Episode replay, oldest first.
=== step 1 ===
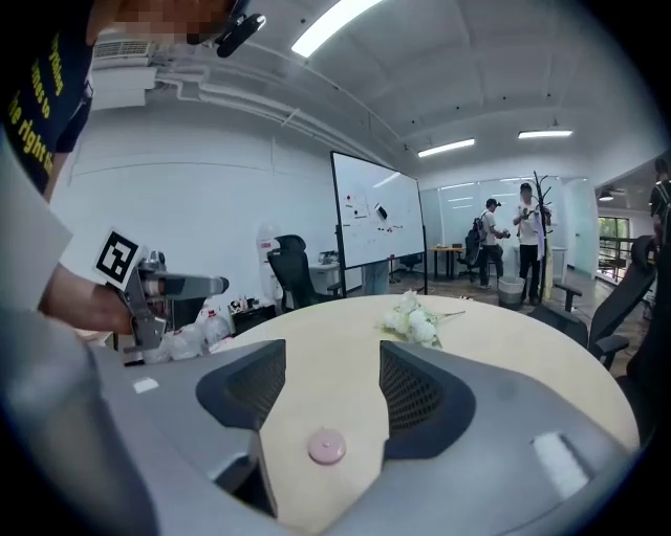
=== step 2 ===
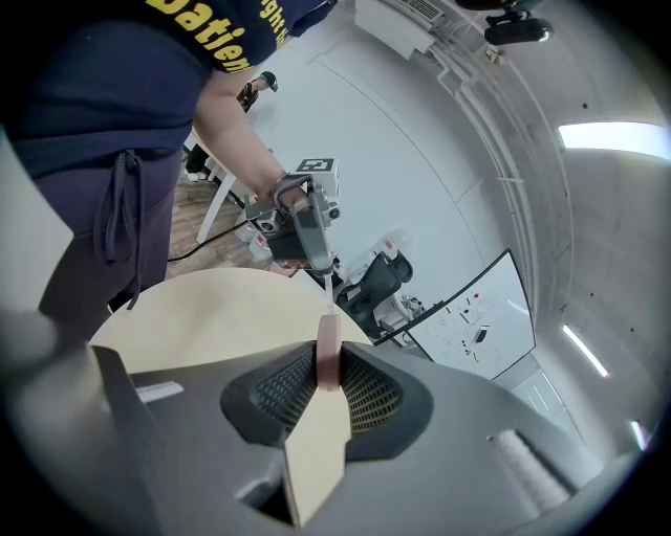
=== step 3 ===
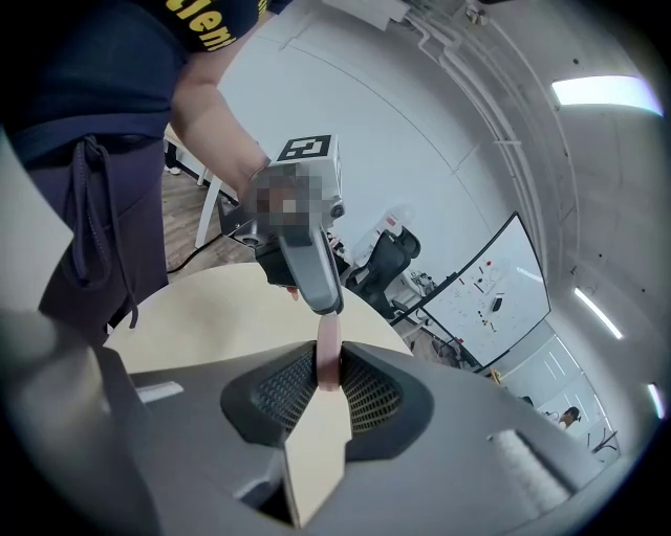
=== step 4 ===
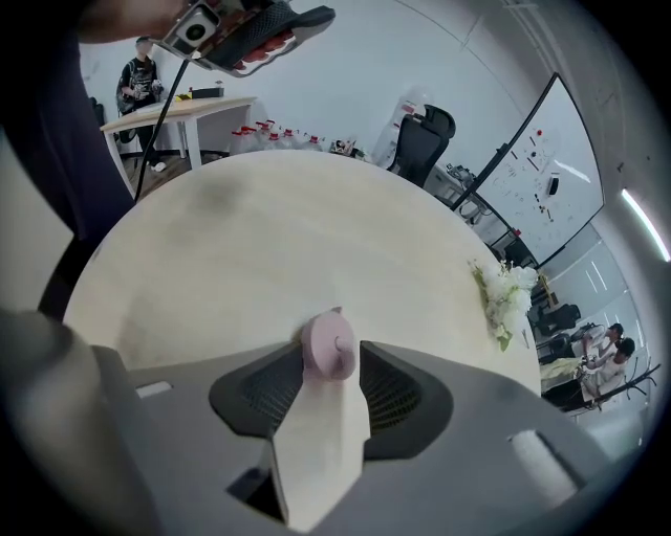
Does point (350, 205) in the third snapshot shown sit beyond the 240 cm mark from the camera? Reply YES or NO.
NO
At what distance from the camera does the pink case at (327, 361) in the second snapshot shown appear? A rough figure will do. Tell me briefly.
Approximately 9 cm.
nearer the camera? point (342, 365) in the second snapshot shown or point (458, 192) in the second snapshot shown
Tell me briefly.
Point (342, 365) in the second snapshot shown is closer to the camera.
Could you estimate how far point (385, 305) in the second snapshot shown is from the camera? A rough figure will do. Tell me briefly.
Maybe 194 cm.
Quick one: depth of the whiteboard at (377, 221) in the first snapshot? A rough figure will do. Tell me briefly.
Looks like 128 cm.
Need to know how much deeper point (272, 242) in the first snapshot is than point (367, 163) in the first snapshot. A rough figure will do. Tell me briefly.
53 cm more distance.
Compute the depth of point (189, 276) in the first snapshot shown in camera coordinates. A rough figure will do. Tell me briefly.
Somewhere near 15 cm.
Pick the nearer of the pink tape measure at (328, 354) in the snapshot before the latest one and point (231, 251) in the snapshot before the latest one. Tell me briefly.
The pink tape measure at (328, 354) in the snapshot before the latest one is closest.
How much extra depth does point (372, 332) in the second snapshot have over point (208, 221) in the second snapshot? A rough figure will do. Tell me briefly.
About 40 cm further away.
